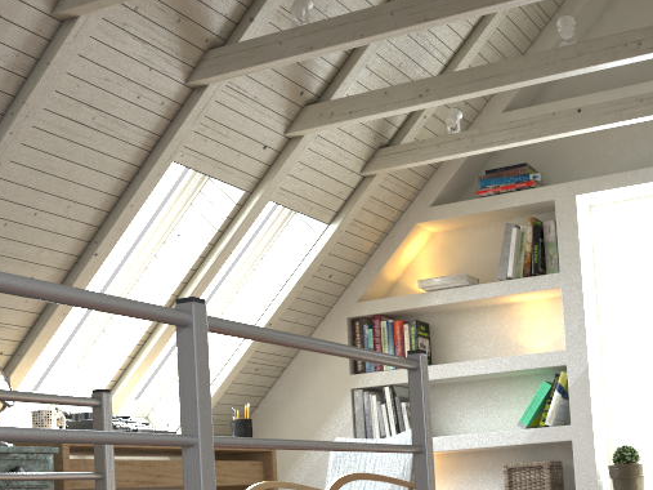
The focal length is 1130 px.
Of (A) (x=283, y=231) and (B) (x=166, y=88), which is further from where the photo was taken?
(A) (x=283, y=231)

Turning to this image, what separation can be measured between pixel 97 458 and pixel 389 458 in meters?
1.66

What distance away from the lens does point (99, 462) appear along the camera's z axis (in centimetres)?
259

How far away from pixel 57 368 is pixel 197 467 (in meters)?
3.11

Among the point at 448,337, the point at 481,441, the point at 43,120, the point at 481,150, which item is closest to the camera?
the point at 43,120

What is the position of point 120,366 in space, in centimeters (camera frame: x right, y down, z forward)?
(-80, 47, 444)

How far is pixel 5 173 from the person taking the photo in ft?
11.3

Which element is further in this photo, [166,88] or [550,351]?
[550,351]

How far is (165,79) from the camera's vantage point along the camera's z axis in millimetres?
3659

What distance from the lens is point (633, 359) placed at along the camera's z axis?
16.1 feet

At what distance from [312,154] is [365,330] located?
3.66ft

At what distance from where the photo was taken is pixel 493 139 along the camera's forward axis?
4494mm

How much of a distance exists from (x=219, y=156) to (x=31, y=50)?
3.13 feet

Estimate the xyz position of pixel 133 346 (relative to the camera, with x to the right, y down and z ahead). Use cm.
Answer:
(-74, 39, 443)

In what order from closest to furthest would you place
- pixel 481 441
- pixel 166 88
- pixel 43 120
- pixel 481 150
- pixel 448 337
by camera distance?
pixel 43 120 → pixel 166 88 → pixel 481 150 → pixel 481 441 → pixel 448 337

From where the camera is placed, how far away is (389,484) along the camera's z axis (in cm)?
397

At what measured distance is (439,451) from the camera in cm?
499

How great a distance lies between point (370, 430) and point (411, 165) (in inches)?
49.2

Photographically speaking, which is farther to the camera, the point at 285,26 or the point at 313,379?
the point at 313,379

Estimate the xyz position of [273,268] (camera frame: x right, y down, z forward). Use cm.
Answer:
(-22, 11, 493)

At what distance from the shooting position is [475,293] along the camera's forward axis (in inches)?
196

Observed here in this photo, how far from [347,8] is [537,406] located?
1.86 metres

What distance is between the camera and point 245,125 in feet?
13.3
